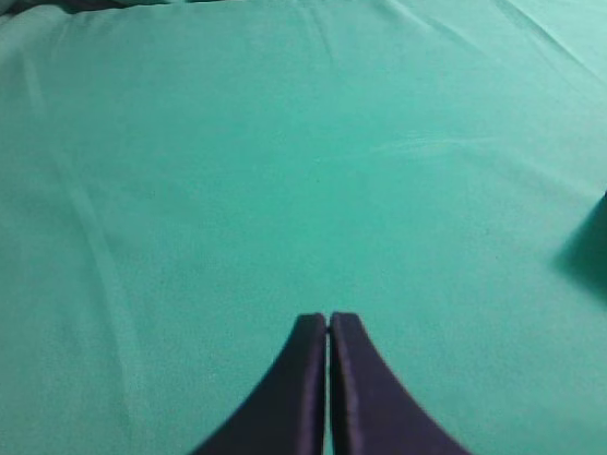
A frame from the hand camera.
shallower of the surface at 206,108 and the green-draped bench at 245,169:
The green-draped bench at 245,169.
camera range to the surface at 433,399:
249 mm.
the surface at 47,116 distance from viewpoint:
431 mm.
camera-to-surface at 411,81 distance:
448 mm.
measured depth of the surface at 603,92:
425 mm.
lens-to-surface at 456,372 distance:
258 mm.
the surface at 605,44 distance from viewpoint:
482 mm.
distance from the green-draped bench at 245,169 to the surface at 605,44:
357 mm.
